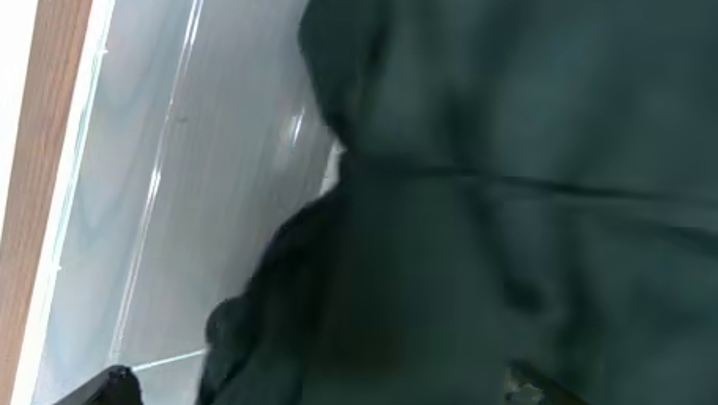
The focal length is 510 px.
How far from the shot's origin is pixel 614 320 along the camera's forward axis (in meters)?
0.179

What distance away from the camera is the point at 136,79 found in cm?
17.4

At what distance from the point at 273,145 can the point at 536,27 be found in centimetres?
13.8

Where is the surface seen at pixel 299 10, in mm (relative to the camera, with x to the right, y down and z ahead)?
(-29, -94, 249)

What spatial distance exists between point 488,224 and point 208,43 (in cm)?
12.8

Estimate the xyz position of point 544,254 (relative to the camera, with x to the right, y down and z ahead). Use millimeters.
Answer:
(62, 18, 181)

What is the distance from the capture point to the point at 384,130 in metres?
0.204

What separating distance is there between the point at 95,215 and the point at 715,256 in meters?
0.208

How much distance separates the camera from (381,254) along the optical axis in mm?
196

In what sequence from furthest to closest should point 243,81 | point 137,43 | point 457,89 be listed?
point 243,81
point 457,89
point 137,43

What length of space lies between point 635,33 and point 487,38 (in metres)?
0.046

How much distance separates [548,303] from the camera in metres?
0.181

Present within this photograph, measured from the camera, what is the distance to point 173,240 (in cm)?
21.8

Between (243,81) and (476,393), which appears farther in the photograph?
(243,81)

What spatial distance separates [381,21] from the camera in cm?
21.1

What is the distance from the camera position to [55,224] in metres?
0.164

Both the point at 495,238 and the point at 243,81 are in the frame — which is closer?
the point at 495,238

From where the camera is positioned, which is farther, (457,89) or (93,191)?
(457,89)

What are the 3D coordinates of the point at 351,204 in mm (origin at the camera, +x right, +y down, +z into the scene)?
(-3, 1, 204)

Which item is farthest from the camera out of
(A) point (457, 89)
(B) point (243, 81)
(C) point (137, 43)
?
(B) point (243, 81)

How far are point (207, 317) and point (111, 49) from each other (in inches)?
5.71

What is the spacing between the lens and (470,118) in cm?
19.2
